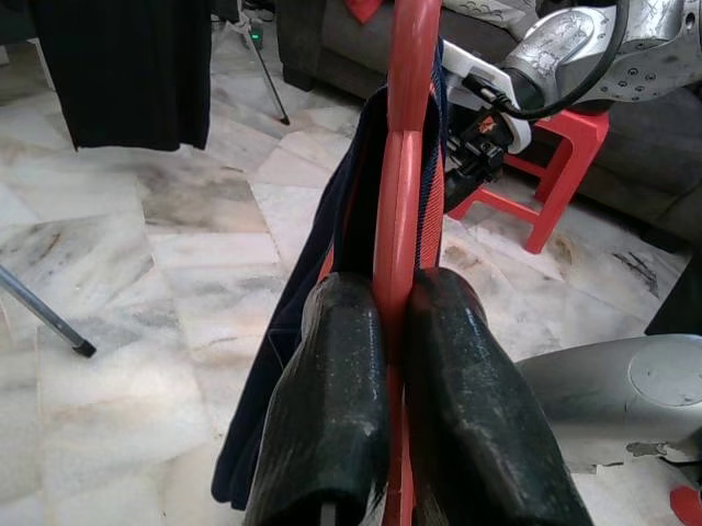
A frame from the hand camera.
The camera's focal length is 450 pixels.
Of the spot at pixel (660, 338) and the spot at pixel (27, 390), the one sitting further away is the spot at pixel (27, 390).
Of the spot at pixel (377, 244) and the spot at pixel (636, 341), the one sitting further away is the spot at pixel (636, 341).
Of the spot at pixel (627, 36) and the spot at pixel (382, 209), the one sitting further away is the spot at pixel (627, 36).
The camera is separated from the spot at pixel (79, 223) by 110.8 cm.
